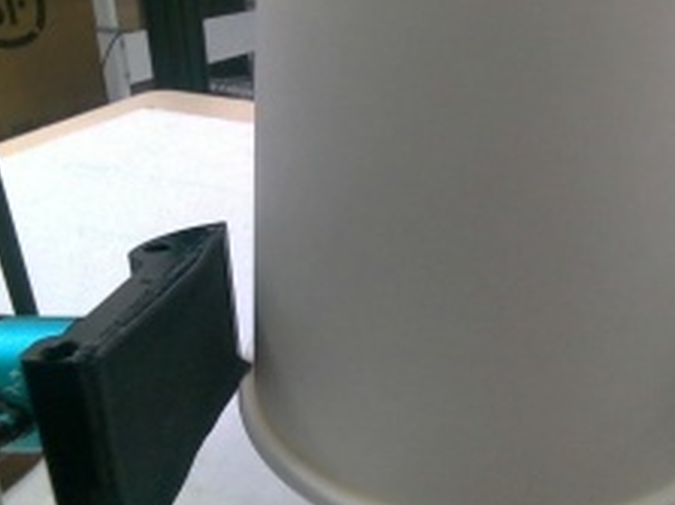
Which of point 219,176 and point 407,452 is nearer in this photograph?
point 407,452

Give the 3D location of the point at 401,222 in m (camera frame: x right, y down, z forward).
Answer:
(0.007, -0.003, 0.074)

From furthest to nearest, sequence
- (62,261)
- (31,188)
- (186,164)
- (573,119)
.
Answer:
1. (186,164)
2. (31,188)
3. (62,261)
4. (573,119)

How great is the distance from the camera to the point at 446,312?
0.242ft

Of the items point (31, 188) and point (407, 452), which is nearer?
point (407, 452)

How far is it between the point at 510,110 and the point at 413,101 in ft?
0.034

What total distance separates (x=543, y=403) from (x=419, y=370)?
1.5 centimetres

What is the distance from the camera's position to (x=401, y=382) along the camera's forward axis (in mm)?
78

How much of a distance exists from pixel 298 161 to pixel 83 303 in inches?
9.61

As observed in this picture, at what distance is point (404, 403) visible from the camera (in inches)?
3.09

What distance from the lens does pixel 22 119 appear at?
7.983 ft

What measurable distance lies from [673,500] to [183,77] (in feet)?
4.428

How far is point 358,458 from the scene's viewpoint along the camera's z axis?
84 mm

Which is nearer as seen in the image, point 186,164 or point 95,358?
point 95,358

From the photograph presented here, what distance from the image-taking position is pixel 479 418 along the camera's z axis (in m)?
0.076

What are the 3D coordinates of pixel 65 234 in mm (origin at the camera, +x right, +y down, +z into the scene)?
(-138, -9, 362)

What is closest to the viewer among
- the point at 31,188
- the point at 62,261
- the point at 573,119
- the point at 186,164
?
the point at 573,119

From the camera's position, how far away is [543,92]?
0.214 ft

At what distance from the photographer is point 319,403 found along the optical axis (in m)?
0.087

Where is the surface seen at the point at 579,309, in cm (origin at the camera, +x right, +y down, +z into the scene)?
(2.7, 0.7, 7.1)

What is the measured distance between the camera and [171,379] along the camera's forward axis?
3.27 inches

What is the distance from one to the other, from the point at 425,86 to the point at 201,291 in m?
0.043

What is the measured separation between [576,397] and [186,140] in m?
0.447
